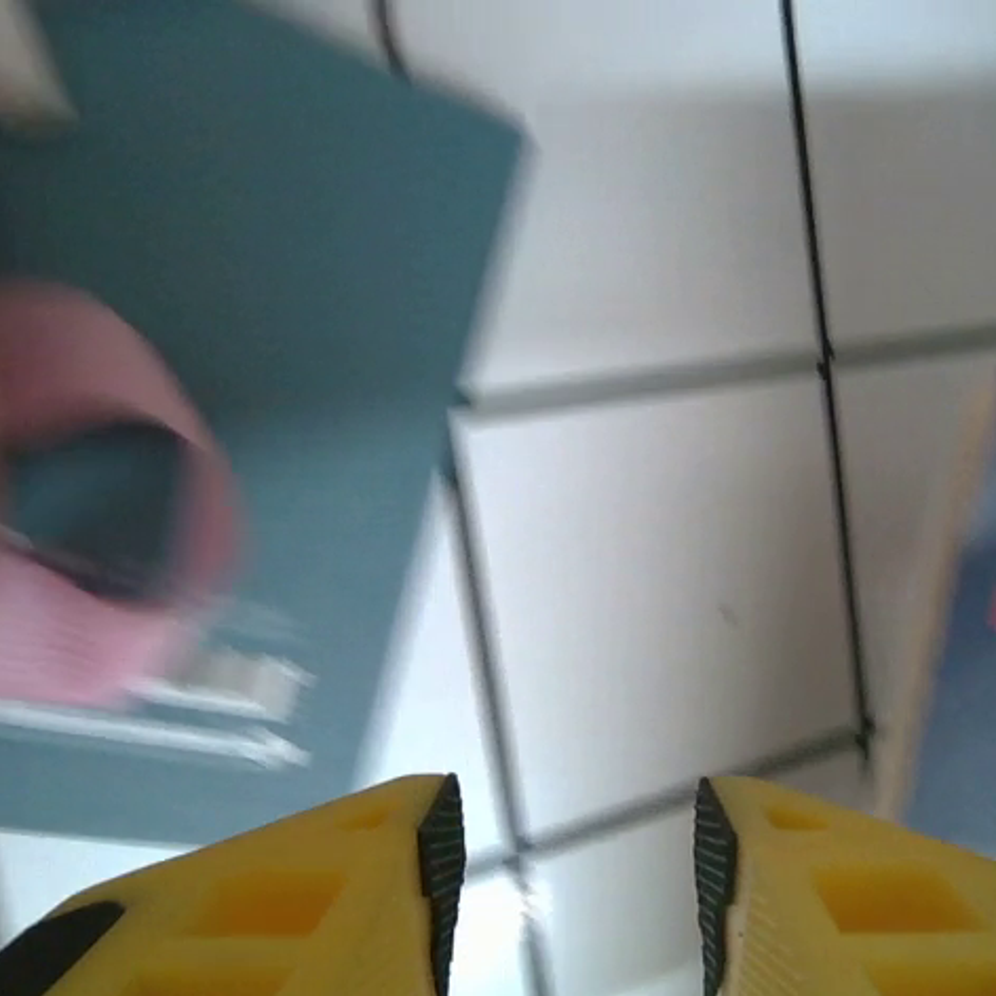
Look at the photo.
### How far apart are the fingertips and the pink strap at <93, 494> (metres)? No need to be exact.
0.10 metres

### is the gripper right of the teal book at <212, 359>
yes

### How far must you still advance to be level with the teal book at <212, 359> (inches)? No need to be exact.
3 inches

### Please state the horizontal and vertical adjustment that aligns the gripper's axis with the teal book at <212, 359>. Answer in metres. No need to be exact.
left: 0.06 metres, up: 0.03 metres

